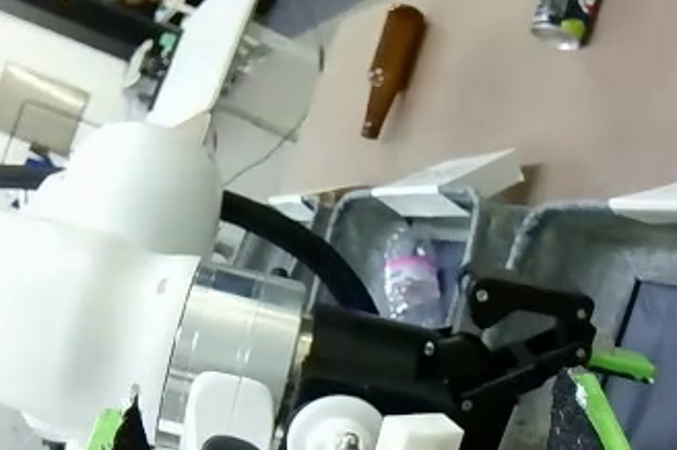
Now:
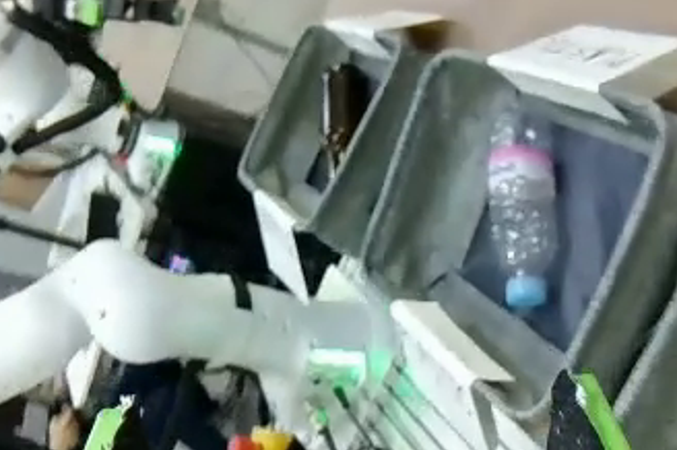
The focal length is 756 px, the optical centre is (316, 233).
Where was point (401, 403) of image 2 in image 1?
out of view
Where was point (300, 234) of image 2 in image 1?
hidden
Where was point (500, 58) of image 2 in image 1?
[381, 189]
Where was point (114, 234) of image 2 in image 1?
hidden
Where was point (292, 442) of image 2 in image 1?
out of view
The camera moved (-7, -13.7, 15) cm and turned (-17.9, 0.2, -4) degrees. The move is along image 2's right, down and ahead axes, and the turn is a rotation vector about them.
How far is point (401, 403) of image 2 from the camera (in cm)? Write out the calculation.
In image 1: out of view, so can't triangulate
Depth by eye ≈ 93.0 cm
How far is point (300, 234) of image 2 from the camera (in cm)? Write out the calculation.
In image 1: hidden, so can't triangulate
Depth by eye ≈ 77.8 cm
